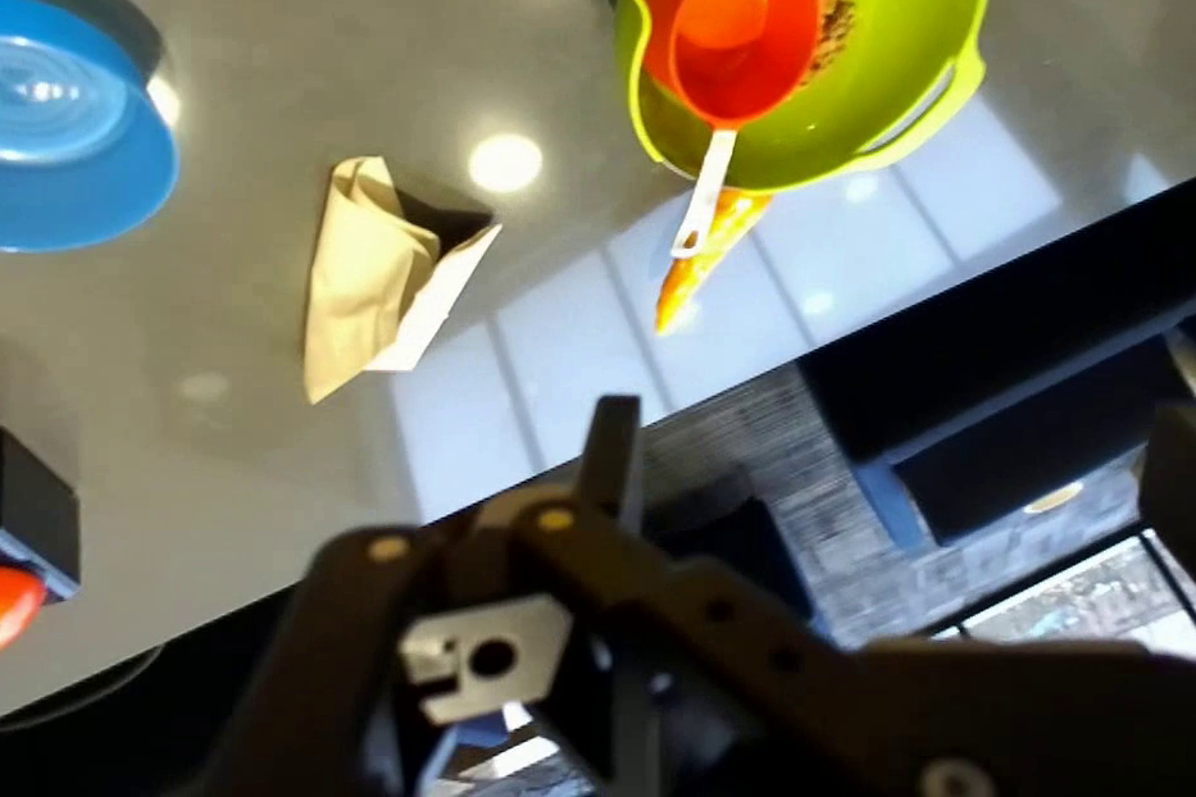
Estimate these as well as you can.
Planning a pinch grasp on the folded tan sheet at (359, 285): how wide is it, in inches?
3.6 in

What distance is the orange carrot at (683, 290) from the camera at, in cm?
65.9 cm

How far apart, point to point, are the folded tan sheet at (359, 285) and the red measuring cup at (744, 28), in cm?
27.3 cm

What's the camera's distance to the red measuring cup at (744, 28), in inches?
19.3 in

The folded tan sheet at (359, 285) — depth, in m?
0.563 m

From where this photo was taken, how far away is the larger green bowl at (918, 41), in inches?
20.0 in

